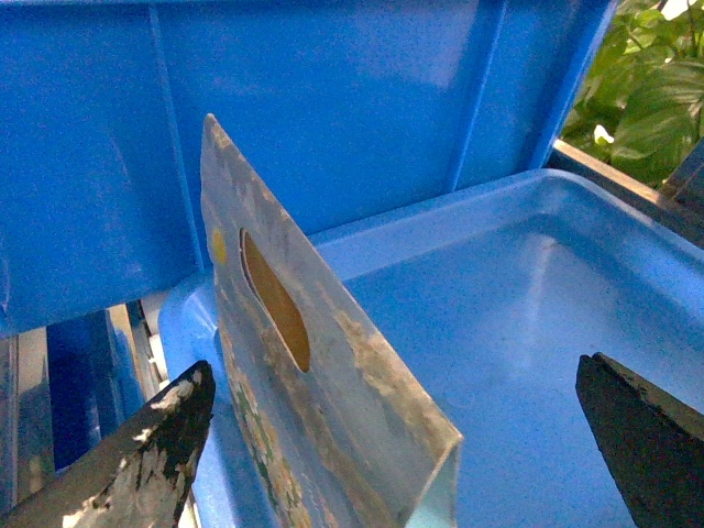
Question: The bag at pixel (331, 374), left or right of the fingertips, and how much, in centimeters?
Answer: 1.5 cm to the left.

